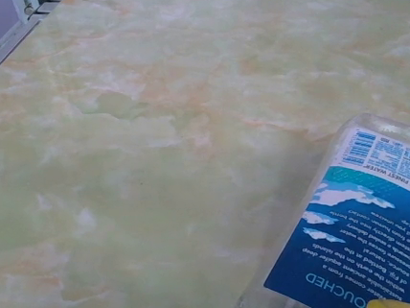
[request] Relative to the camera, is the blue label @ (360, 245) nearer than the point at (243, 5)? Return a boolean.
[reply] True
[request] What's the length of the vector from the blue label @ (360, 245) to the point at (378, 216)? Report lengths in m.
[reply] About 0.015 m
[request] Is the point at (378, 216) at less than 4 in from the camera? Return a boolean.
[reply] False
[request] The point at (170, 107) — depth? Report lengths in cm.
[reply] About 26.4 cm
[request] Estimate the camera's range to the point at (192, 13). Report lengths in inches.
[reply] About 14.3 in
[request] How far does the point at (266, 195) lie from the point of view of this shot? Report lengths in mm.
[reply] About 211 mm
